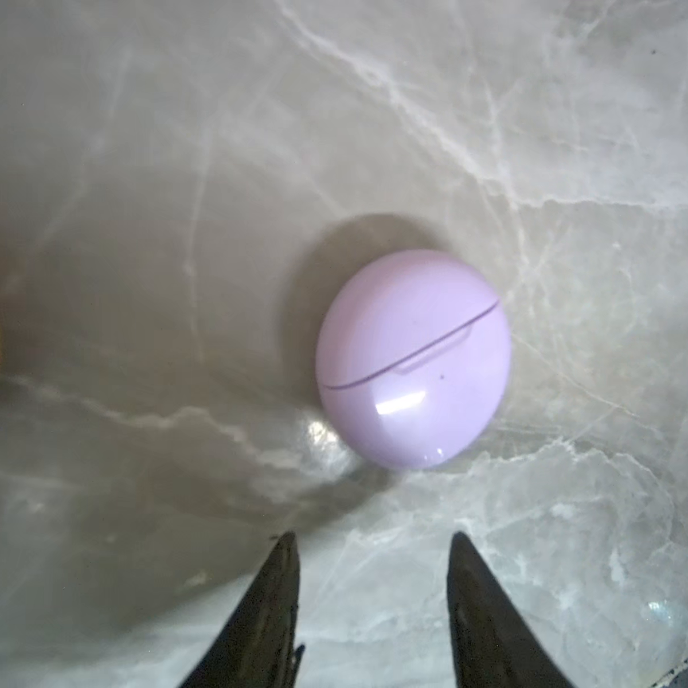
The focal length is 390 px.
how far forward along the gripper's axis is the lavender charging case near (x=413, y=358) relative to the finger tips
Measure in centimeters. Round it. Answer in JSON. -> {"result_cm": 1}
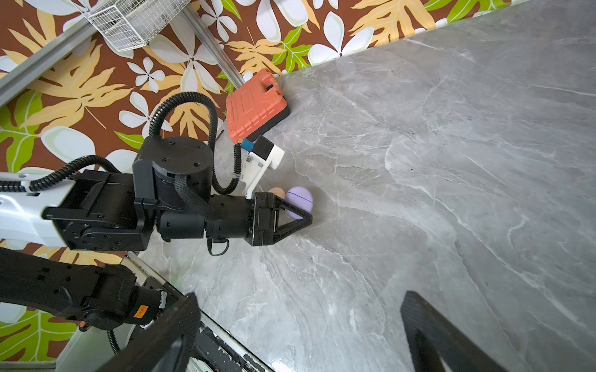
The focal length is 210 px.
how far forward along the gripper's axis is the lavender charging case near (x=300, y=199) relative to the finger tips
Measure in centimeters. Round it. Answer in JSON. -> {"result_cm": 23}
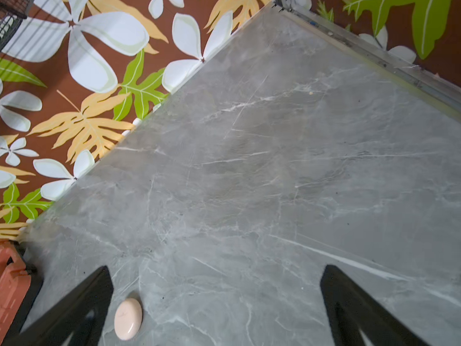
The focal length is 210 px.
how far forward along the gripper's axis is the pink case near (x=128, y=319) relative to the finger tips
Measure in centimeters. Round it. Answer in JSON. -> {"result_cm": 12}
